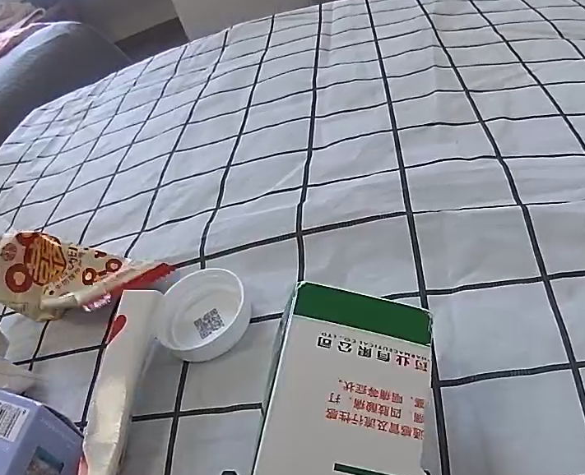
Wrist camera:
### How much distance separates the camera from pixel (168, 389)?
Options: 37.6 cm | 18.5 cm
18.5 cm

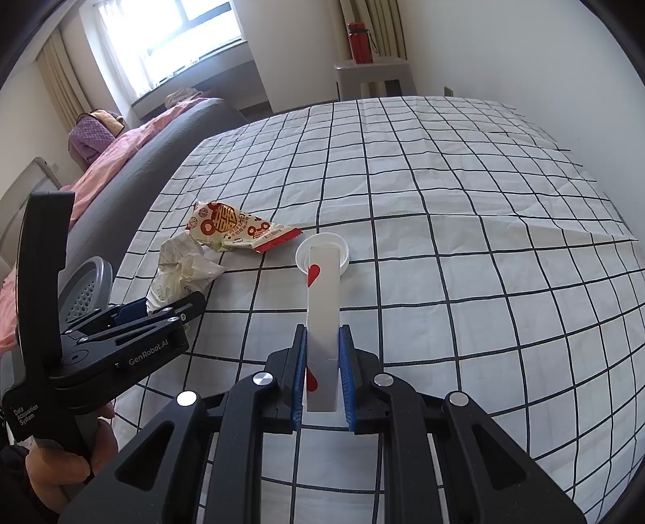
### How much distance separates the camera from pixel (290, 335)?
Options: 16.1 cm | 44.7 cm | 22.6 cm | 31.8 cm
16.1 cm

